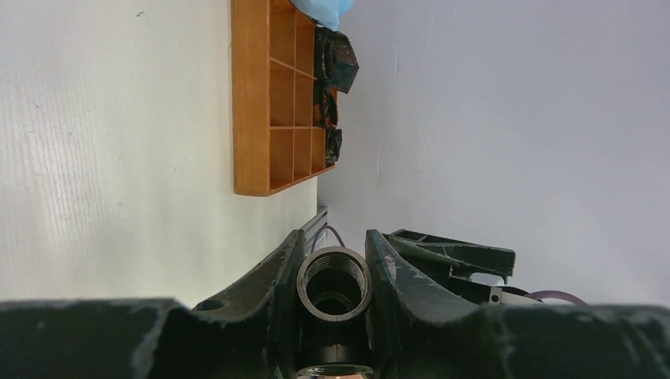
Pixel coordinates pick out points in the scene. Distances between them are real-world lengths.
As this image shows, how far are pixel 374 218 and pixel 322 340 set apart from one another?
779 millimetres

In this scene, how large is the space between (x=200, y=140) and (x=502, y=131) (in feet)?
2.17

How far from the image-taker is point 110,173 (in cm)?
26.5

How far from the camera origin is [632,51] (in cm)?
69.0

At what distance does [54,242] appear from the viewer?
228 millimetres

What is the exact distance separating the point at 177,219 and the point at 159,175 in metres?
0.05

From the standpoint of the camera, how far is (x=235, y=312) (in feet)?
0.21

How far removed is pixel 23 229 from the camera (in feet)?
0.69

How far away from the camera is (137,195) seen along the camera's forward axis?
0.959 feet

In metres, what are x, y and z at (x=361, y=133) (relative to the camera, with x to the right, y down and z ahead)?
(0.052, -0.142, 0.842)

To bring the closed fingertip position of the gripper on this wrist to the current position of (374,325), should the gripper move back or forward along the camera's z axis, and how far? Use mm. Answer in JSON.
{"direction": "back", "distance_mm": 48}

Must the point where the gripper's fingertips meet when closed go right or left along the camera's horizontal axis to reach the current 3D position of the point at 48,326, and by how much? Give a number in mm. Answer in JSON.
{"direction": "left", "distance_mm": 27}

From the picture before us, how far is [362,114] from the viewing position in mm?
834

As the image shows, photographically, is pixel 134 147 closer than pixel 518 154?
Yes

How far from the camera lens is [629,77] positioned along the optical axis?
2.297ft

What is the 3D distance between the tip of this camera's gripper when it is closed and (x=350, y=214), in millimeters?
744

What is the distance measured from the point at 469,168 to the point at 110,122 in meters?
0.73

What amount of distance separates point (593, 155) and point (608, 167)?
0.140 ft

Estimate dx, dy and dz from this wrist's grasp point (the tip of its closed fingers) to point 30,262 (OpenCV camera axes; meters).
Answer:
(-0.195, 0.027, 0.065)

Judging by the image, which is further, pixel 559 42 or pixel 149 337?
pixel 559 42

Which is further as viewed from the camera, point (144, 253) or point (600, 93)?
point (600, 93)

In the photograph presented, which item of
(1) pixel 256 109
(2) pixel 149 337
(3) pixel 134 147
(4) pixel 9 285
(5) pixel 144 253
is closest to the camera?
(2) pixel 149 337

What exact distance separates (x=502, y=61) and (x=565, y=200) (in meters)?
0.35

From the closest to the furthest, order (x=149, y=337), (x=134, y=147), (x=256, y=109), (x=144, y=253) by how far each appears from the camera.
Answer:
(x=149, y=337) → (x=134, y=147) → (x=144, y=253) → (x=256, y=109)

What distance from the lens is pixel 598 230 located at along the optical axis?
2.528 ft

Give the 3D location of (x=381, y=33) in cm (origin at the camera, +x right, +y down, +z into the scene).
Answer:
(9.5, -36.4, 78.7)

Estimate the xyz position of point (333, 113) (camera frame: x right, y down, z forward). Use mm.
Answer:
(-14, -146, 645)
